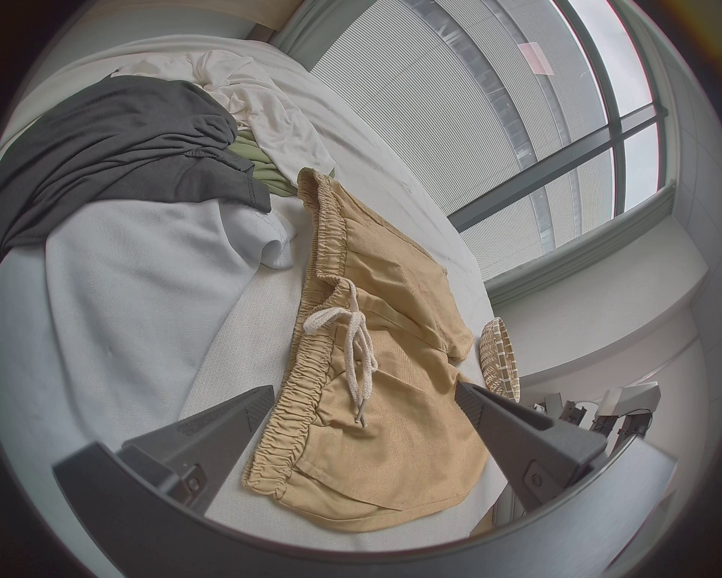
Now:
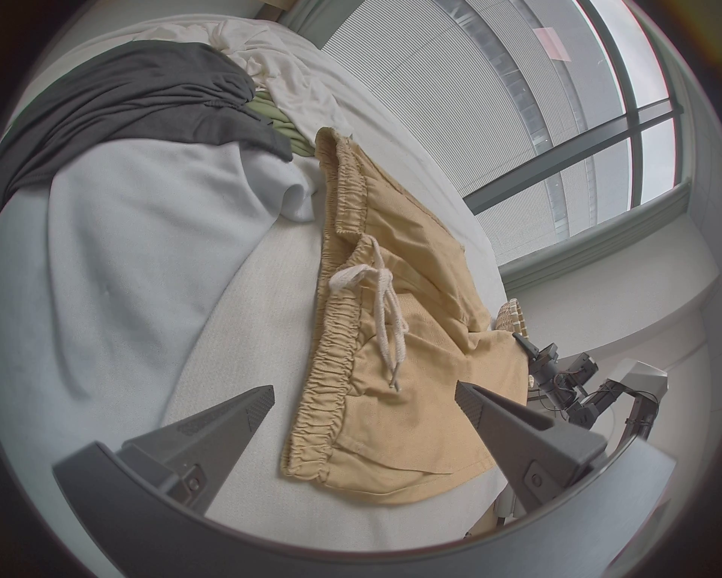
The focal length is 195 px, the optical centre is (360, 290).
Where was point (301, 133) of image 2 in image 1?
[283, 174]
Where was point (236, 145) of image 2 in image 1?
[215, 202]
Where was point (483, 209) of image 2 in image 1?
[469, 225]
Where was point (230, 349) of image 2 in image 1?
[219, 395]
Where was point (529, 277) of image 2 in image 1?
[516, 290]
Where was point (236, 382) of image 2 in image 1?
hidden
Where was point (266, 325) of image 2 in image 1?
[250, 372]
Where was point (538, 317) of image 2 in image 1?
[524, 330]
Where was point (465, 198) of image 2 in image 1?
[450, 216]
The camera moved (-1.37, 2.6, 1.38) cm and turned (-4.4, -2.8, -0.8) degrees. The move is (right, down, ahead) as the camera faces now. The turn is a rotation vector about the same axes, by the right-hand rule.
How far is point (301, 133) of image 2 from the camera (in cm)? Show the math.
In image 1: (283, 174)
Lens distortion: too large to triangulate
Depth ≈ 19.0 cm
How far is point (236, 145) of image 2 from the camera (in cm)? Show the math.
In image 1: (215, 202)
Lens distortion: too large to triangulate
Depth ≈ 10.3 cm
